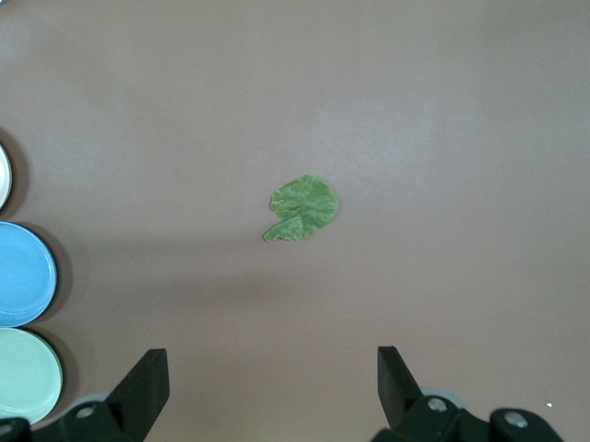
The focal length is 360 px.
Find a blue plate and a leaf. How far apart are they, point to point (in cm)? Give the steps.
Blue plate: pixel (28, 264), depth ≈ 66.4 cm
Leaf: pixel (304, 204), depth ≈ 64.4 cm
Difference across the image ≈ 53.1 cm
Depth difference = 66.4 - 64.4 = 2.0 cm
Straight-line distance = √(difference across the image² + depth difference²) = √(53.1² + 2.0²) = 53.1 cm
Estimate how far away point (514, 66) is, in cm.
61.1
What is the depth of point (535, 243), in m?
0.641
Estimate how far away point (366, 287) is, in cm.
65.8
